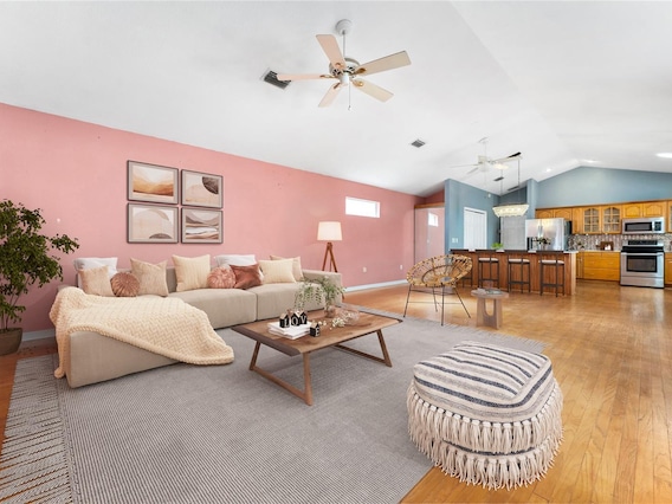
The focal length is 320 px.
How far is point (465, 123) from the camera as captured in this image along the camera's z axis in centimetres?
539

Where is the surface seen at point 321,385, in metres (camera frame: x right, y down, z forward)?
(-0.11, 0.99, 2.36)

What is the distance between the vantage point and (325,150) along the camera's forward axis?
18.1ft

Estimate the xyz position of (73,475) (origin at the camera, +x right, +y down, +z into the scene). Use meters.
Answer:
(-1.19, 1.01, 1.45)

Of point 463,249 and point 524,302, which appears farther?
point 463,249

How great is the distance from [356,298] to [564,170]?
780 centimetres

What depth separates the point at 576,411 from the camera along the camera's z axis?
6.53ft

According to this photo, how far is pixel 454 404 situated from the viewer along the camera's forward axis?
57.2 inches

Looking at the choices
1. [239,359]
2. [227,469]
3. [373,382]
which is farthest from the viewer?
[239,359]

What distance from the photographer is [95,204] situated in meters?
3.89

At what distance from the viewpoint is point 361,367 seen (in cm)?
268

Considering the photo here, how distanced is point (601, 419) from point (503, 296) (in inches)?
77.4

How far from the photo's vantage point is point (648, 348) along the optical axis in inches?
124

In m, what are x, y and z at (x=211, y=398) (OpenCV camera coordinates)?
(-0.85, 1.00, 2.17)

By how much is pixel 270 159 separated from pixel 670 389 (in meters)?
5.40

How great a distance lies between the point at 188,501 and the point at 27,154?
409cm

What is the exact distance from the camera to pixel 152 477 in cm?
142

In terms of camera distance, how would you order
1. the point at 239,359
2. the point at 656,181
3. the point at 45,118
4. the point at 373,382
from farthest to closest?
the point at 656,181
the point at 45,118
the point at 239,359
the point at 373,382

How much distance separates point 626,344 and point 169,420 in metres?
4.24

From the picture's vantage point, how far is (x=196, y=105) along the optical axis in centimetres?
390

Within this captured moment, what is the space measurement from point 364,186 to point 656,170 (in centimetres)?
732

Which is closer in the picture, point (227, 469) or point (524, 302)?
point (227, 469)
